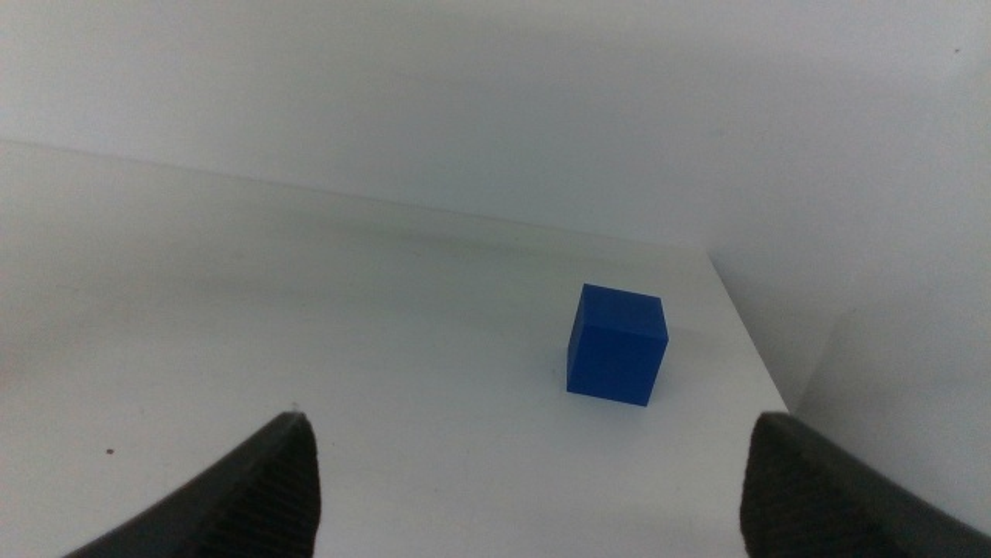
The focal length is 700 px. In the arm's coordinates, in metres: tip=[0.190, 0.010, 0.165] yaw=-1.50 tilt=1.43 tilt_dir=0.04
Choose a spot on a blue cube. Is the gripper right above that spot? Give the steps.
Blue cube: at (618, 344)
Spot straight below the gripper: below the picture
Error right in the picture ≈ 0.088 m
Error up in the picture ≈ 0.245 m
Picture right, in the arm's axes = (cos(yaw), sin(yaw)) = (cos(-1.50), sin(-1.50)) = (0.071, -0.997)
Picture up, in the arm's axes = (-sin(yaw), cos(yaw)) = (0.997, 0.071)
Move = error right × picture right + error up × picture up = 0.088 × (0.071, -0.997) + 0.245 × (0.997, 0.071) = (0.251, -0.070) m
New position = tip + move = (0.190, 0.010) + (0.251, -0.070) = (0.441, -0.060) m
Distance to move = √(0.251² + (-0.070)²) = 0.261 m
Lined up (within 0.02 m)? 0.261 ≥ 0.02, so no
